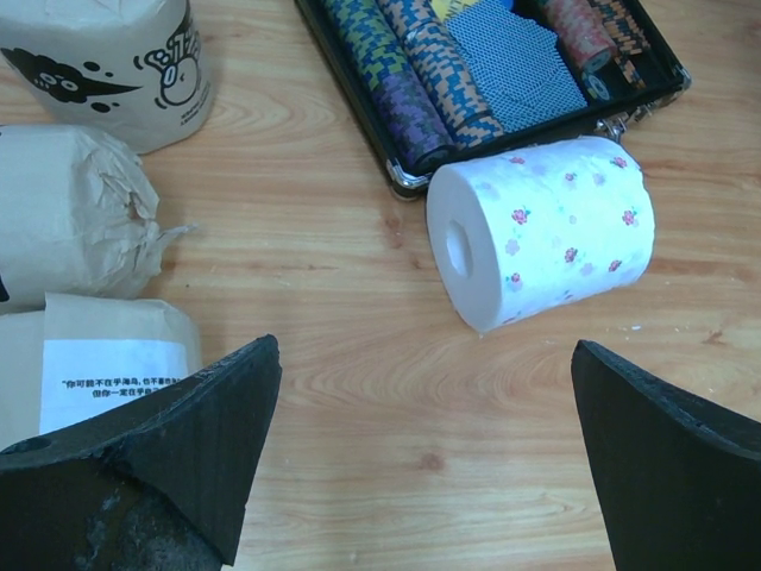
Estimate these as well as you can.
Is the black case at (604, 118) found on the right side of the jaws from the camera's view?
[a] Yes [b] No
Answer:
[a] Yes
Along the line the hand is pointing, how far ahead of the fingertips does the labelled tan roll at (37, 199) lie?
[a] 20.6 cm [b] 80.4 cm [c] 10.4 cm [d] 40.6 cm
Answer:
[c] 10.4 cm
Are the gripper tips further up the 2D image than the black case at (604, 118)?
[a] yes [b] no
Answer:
[b] no
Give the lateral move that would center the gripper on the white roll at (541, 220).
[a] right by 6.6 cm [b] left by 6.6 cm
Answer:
[a] right by 6.6 cm
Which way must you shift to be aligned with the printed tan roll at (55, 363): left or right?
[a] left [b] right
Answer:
[a] left
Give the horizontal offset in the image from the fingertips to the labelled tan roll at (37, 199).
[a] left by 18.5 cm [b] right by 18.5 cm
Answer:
[a] left by 18.5 cm
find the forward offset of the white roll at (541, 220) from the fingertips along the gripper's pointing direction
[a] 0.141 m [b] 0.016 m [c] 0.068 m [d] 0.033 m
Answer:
[a] 0.141 m
